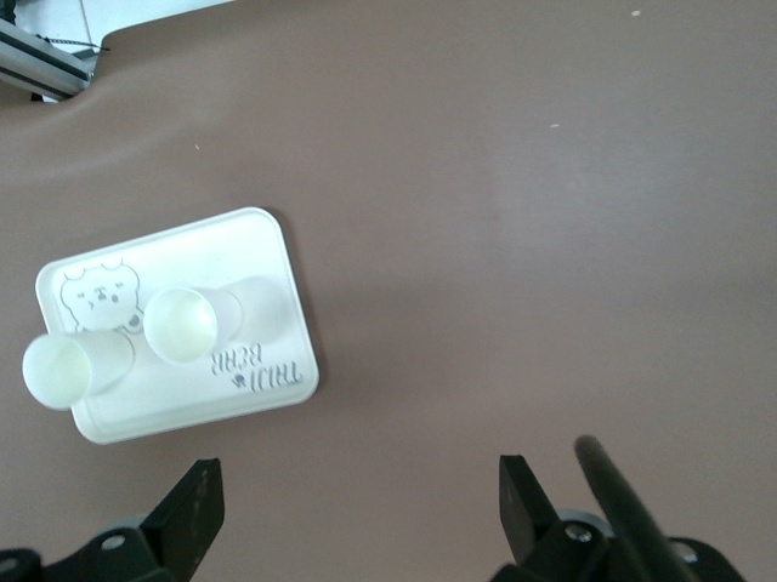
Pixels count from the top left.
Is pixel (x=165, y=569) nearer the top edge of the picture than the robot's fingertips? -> Nope.
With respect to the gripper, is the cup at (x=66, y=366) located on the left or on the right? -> Left.
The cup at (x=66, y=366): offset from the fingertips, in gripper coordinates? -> 0.316 meters left / 0.051 meters down / 0.307 meters forward.
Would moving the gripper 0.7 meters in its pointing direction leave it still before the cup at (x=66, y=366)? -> Nope.
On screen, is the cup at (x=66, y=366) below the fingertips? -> Nope.
